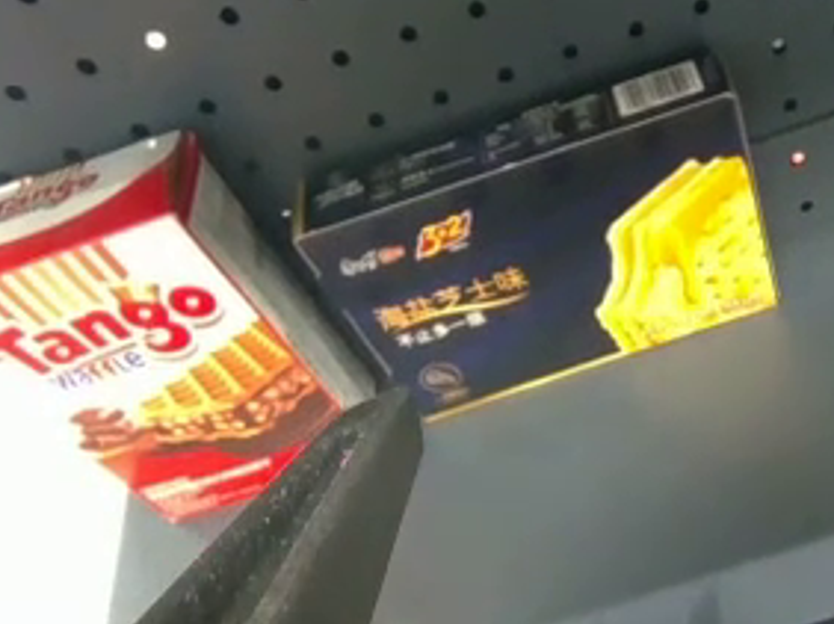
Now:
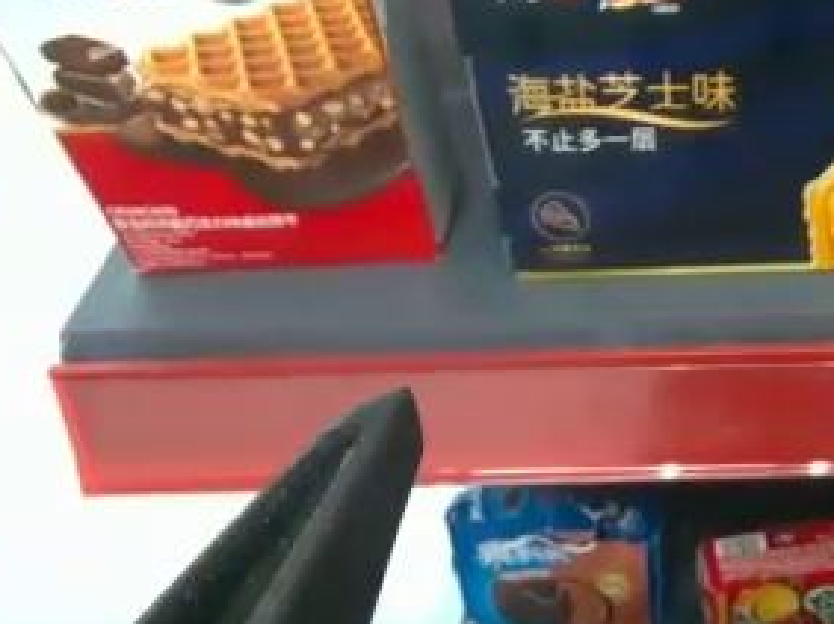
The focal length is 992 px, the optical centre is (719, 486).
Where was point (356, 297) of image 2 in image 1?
out of view
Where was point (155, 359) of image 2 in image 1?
out of view
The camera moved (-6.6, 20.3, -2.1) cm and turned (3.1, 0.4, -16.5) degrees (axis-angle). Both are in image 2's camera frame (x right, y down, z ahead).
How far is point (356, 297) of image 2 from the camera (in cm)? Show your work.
In image 1: out of view, so can't triangulate
Depth ≈ 30.1 cm
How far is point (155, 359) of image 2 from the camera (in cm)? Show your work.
In image 1: out of view, so can't triangulate
Depth ≈ 29.2 cm
